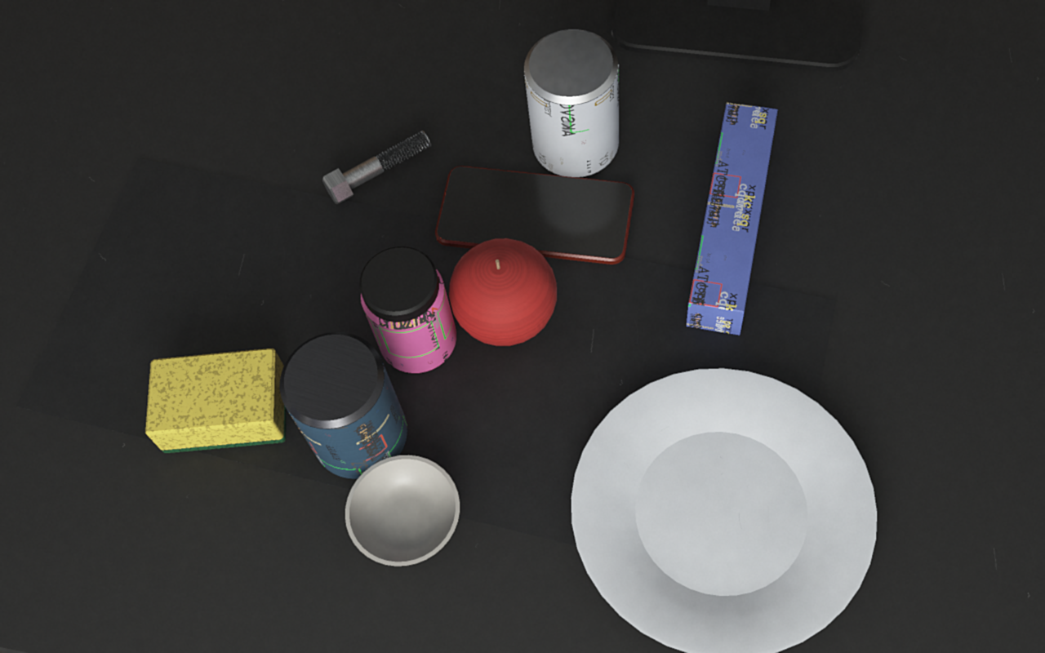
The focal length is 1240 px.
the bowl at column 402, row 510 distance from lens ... 0.925 m
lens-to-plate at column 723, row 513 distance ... 0.906 m
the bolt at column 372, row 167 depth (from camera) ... 1.049 m
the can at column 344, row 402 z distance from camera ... 0.852 m
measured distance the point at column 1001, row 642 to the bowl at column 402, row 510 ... 0.434 m
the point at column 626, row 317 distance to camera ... 0.989 m
